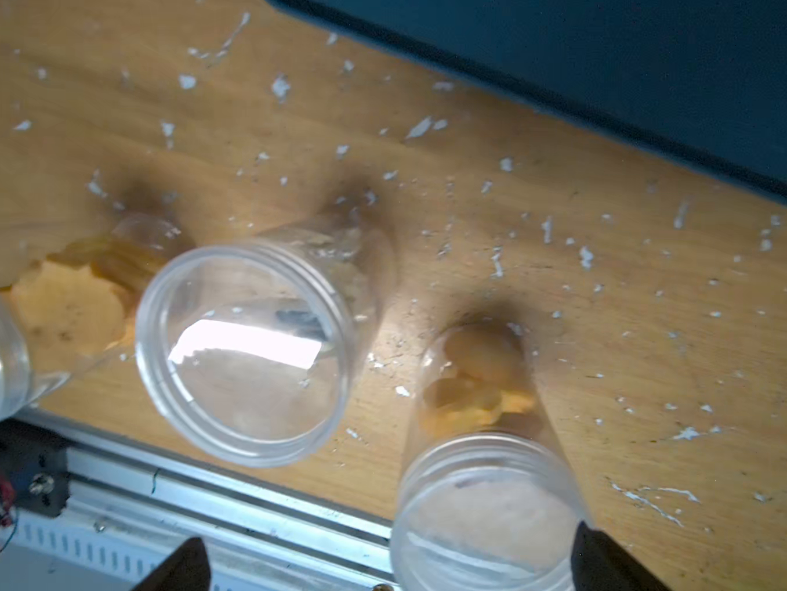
The cookies at pixel (x=472, y=379) is located 8.7 cm from the end effector's fingertips.
